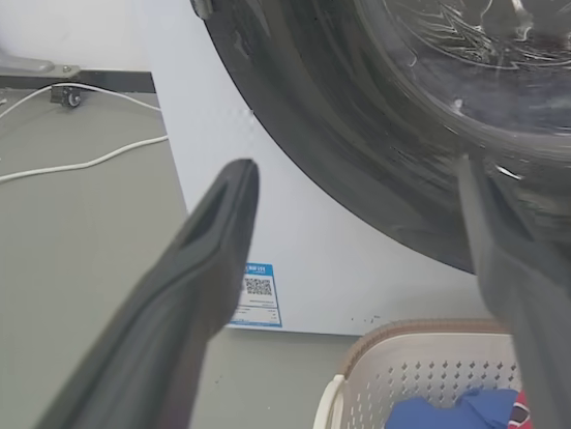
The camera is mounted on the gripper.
Need depth of point (526, 139) from the camera. (Unit: m) 0.381
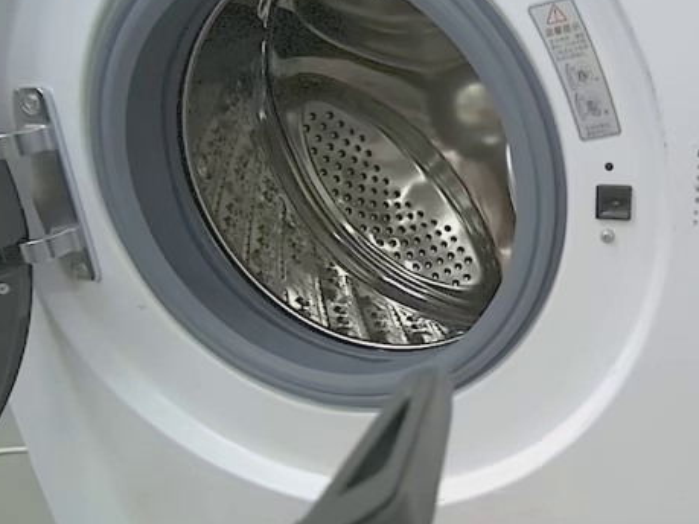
Need depth of point (127, 361) from the camera. (Unit: m) 0.677
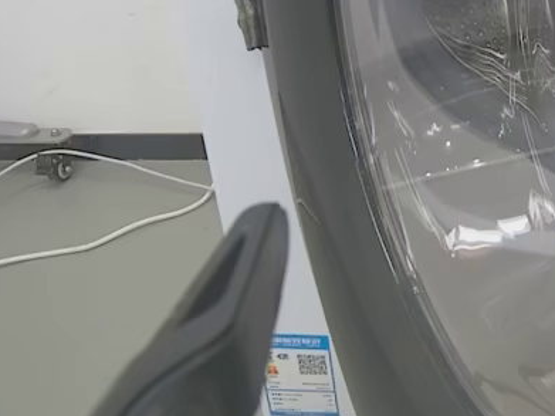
Need depth of point (88, 361) from the camera. (Unit: m) 0.906
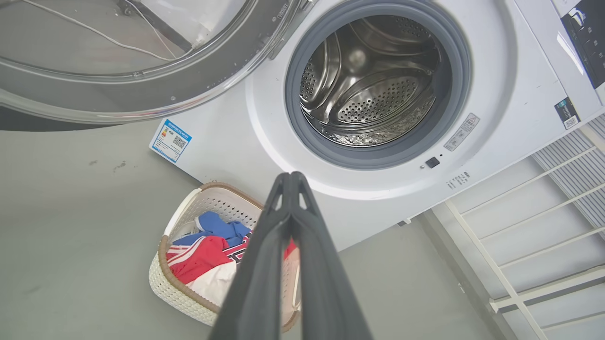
Need depth of point (194, 19) from the camera. (Unit: m) 0.258
